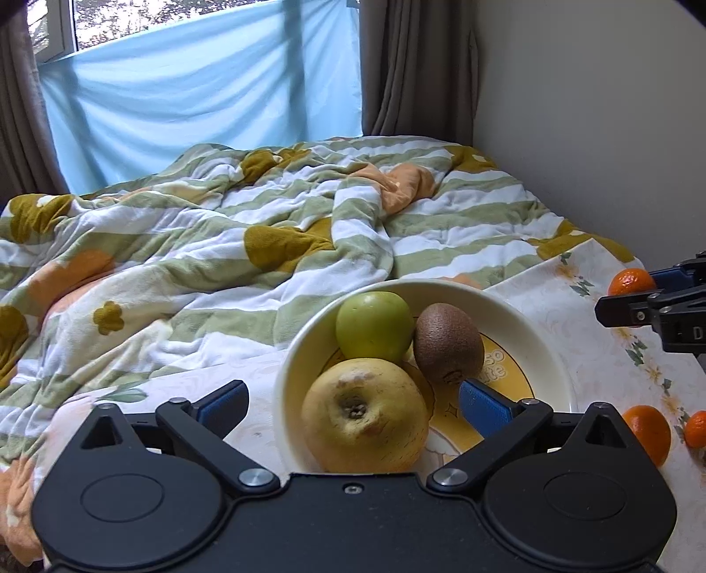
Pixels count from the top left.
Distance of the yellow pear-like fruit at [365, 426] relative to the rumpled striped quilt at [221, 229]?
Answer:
56.9 centimetres.
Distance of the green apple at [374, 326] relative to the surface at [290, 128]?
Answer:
127.7 centimetres.
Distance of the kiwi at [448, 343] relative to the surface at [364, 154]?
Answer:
90.0 centimetres.
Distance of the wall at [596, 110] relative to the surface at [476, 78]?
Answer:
55.4 centimetres.
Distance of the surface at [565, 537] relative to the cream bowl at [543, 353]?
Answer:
20.2 centimetres.
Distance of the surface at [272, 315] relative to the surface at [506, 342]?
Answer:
37.4 centimetres.
